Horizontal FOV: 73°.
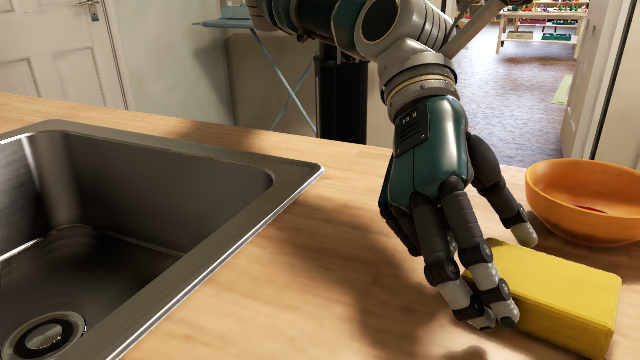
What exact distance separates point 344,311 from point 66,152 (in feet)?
2.001

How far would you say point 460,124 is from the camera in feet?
1.046

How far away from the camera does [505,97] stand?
4169mm

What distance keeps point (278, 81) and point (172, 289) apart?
281.7 cm

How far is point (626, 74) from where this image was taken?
2.158m

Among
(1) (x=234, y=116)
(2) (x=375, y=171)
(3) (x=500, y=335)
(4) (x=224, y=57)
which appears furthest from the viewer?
(1) (x=234, y=116)

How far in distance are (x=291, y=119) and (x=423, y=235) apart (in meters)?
2.893

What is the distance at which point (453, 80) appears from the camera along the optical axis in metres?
0.358

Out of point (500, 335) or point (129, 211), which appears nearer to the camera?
point (500, 335)

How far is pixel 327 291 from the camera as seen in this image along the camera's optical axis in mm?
342

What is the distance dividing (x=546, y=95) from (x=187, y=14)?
335.5 cm

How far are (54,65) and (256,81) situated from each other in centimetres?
133.9

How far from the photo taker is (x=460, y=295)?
269mm

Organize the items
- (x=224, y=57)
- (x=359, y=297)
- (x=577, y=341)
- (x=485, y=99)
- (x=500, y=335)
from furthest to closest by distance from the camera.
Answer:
(x=485, y=99)
(x=224, y=57)
(x=359, y=297)
(x=500, y=335)
(x=577, y=341)

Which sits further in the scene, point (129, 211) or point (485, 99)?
point (485, 99)

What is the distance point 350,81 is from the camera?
1202 mm

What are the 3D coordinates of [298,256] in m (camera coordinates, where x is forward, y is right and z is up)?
(0.384, -0.019, -0.067)

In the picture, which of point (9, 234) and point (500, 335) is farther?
point (9, 234)

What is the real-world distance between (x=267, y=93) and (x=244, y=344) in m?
2.941

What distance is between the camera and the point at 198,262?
1.233ft

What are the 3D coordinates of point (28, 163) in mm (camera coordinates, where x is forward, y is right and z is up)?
(705, -471, 27)

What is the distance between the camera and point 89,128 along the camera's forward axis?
712mm

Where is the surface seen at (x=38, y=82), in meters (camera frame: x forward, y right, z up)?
(2.000, -1.291, 0.447)
